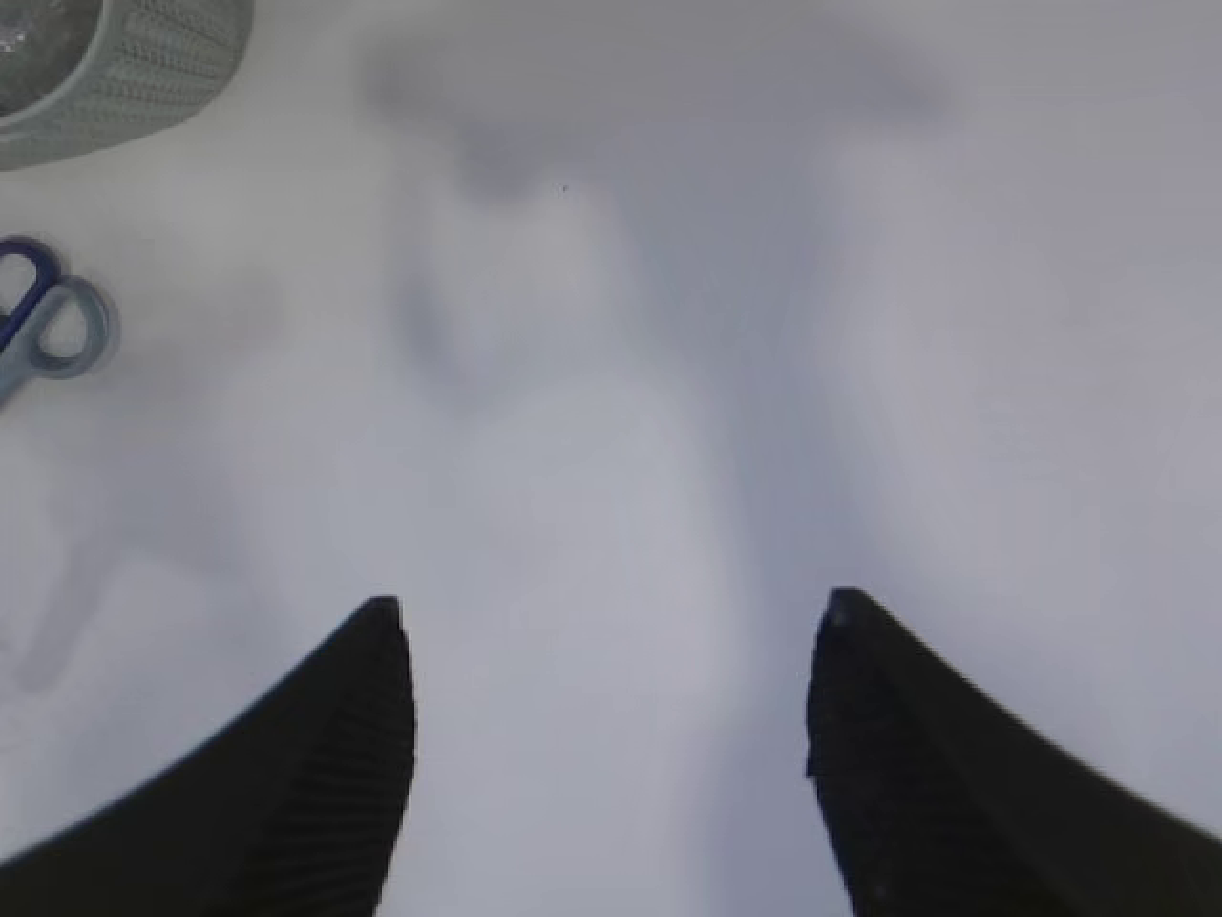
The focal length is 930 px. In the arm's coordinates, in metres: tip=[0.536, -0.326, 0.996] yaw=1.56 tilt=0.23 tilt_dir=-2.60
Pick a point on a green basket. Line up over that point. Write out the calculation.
Green basket: pixel (117, 69)
Going straight down, the gripper lands at: (666, 367)
Error right in the image: about -0.132 m
Error up in the image: about 0.084 m
Image right, in the arm's axes = (cos(yaw), sin(yaw)) = (cos(1.56), sin(1.56)) = (0.011, 1.000)
Image up, in the arm's axes = (-sin(yaw), cos(yaw)) = (-1.000, 0.011)
Move = error right * image right + error up * image up = -0.132 * (0.011, 1.000) + 0.084 * (-1.000, 0.011) = (-0.085, -0.131) m
Target = tip + move = (0.536, -0.326) + (-0.085, -0.131) = (0.451, -0.457) m
Length of the move = sqrt((-0.085)^2 + (-0.131)^2) = 0.156 m
Lined up to begin with (within 0.02 m)? 0.156 >= 0.02, so no
